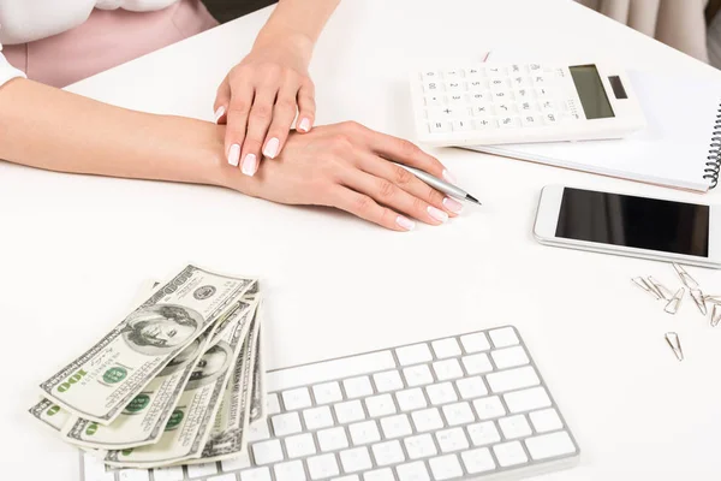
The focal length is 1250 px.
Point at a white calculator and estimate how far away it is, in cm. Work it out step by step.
Location: (524, 104)
Edge pixels: (413, 106), (637, 101)
Span in the image = √((637 − 413)² + (106 − 101)²) = 224 px
True span ≈ 17.5 cm
Distance from the camera = focal length × true span ÷ span in the image = 1250 × 17.5 ÷ 224 = 97.7 cm
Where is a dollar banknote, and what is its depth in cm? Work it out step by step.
Location: (143, 345)
Edge pixels: (61, 405), (242, 278)
Span in the image = √((242 − 61)² + (405 − 278)²) = 221 px
True span ≈ 14.2 cm
Distance from the camera = focal length × true span ÷ span in the image = 1250 × 14.2 ÷ 221 = 80.3 cm
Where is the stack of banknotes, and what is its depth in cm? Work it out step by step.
Location: (167, 376)
Edge pixels: (66, 441), (258, 316)
Span in the image = √((258 − 66)² + (441 − 316)²) = 229 px
True span ≈ 14.3 cm
Distance from the camera = focal length × true span ÷ span in the image = 1250 × 14.3 ÷ 229 = 78.1 cm
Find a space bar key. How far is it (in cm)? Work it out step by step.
Location: (329, 370)
Edge pixels: (268, 381), (393, 358)
Span in the image = √((393 − 268)² + (381 − 358)²) = 127 px
True span ≈ 8.1 cm
Distance from the camera = focal length × true span ÷ span in the image = 1250 × 8.1 ÷ 127 = 79.7 cm
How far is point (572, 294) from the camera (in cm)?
85.0
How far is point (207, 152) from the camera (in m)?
0.948
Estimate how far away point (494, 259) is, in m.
0.880
